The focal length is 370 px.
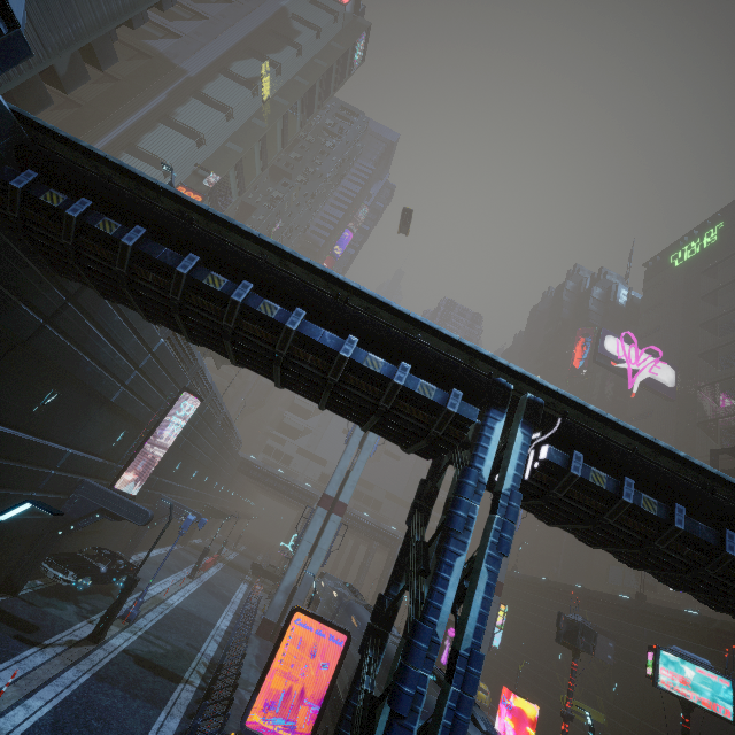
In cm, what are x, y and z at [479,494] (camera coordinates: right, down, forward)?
(234, 265, 766)

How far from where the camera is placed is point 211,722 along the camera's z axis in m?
12.6

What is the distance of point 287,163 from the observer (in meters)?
69.8

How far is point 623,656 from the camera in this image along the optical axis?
98.9 ft

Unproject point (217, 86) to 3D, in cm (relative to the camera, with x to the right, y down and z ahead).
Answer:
(-1900, -3560, 4659)

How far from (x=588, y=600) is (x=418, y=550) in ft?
130

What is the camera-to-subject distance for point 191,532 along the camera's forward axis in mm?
43125

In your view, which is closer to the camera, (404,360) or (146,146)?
(404,360)

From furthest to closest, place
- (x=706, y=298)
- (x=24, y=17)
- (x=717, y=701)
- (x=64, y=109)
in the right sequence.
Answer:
(x=706, y=298)
(x=64, y=109)
(x=717, y=701)
(x=24, y=17)

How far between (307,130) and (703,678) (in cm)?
9092

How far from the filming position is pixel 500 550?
7285mm

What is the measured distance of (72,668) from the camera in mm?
12859

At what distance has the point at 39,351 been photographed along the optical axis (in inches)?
455

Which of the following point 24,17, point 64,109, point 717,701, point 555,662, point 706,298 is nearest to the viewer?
point 24,17

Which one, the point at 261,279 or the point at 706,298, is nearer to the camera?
the point at 261,279

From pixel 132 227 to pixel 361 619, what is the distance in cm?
2393

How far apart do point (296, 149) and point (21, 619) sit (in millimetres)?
77390

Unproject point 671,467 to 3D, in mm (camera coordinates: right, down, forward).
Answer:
(7504, 2482, 9078)

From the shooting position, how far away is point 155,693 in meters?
13.8

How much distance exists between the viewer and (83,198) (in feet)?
26.8

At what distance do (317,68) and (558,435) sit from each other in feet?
227

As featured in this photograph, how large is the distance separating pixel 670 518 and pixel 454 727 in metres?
6.49
